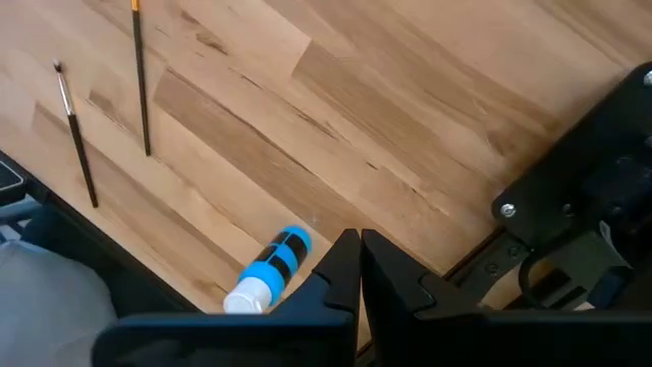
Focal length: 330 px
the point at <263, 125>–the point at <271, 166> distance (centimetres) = 4
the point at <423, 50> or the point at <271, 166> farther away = point at <271, 166>
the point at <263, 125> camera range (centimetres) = 28
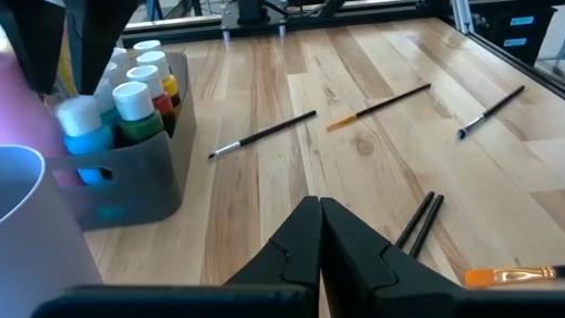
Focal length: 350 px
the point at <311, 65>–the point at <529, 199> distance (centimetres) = 36
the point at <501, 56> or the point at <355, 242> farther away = point at <501, 56>
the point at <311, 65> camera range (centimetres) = 55
